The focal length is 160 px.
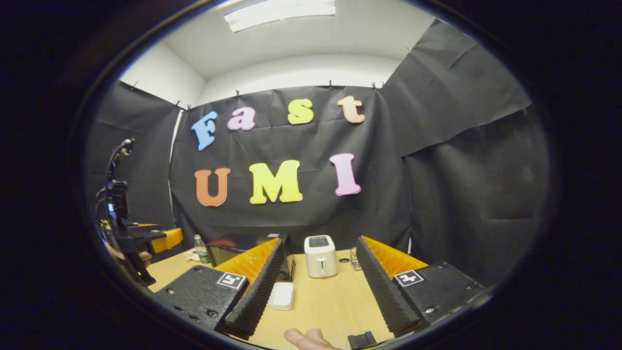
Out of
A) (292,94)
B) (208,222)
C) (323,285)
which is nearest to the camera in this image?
(323,285)

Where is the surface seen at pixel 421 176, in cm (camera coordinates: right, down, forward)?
(61.0, -1.2, 73.2)

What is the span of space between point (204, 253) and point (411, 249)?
1.201 m

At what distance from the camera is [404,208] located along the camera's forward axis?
874 millimetres

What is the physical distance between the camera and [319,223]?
35.70 inches

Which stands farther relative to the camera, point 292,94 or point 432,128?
point 292,94

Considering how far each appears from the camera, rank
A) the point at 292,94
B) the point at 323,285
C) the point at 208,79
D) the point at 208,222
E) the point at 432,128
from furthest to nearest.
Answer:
1. the point at 208,79
2. the point at 292,94
3. the point at 208,222
4. the point at 432,128
5. the point at 323,285

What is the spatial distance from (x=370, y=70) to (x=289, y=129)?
154.2 centimetres

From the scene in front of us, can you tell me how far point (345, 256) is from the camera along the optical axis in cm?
70.6

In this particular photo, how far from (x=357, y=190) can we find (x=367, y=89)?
3.104 ft

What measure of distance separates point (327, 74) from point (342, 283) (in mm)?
2039

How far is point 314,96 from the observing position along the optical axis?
3.463 ft

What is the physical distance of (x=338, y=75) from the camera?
141.0cm

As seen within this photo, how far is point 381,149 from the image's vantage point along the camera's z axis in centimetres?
95.1

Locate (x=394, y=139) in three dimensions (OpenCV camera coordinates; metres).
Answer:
(0.559, -0.301, 0.937)

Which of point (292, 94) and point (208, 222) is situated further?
point (292, 94)

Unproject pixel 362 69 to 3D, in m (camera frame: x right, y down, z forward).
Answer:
(0.620, -1.548, 1.439)

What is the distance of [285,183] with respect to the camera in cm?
96.8

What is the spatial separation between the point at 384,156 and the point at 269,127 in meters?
0.807

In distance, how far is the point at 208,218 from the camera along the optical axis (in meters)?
0.879

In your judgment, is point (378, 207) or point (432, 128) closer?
point (432, 128)

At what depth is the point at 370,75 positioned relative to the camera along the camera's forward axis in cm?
142.0

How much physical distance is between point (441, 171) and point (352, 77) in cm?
154.6
